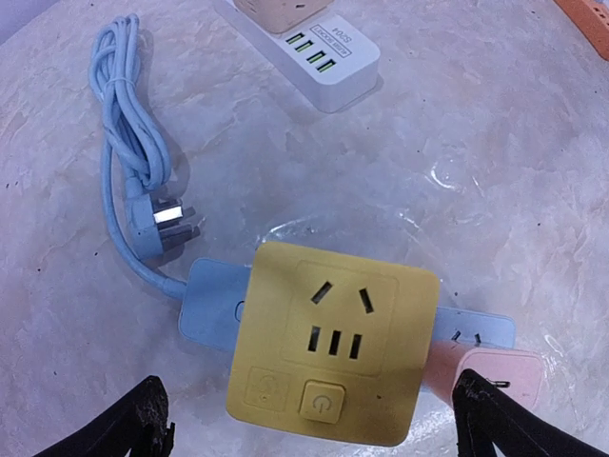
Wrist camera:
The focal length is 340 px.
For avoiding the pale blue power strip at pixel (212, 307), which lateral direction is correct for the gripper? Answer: right
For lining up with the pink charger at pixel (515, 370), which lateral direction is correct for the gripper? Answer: right
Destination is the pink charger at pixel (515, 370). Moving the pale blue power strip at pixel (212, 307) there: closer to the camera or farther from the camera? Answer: closer
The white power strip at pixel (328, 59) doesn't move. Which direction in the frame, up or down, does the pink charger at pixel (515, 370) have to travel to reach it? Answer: up
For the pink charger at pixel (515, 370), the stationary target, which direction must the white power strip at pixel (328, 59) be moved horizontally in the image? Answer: right
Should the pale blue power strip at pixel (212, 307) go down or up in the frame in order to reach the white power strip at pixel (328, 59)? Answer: up
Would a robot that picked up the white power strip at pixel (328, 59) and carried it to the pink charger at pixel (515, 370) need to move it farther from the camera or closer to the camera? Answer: closer
